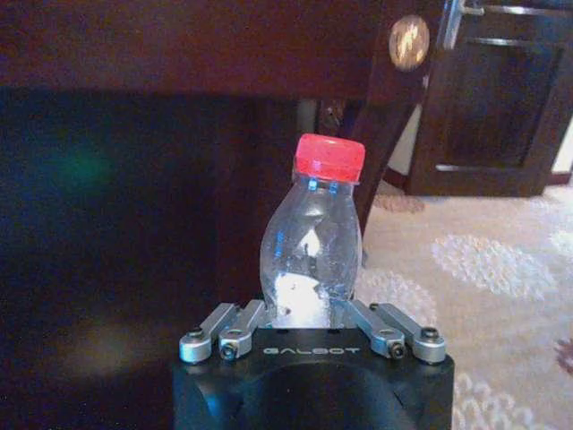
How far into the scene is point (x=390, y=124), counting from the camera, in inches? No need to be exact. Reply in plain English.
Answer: Approximately 15 in.
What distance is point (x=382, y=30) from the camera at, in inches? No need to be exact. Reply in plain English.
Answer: Roughly 13 in.
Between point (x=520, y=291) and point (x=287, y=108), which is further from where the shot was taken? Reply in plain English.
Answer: Farther: point (x=520, y=291)
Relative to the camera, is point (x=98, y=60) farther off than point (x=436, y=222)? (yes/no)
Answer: No.
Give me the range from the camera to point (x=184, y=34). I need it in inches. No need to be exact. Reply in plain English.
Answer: 11 in.
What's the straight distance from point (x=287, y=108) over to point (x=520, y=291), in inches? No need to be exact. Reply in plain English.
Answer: That's roughly 41 in.
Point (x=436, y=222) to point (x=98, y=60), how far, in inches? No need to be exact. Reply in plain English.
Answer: About 64 in.
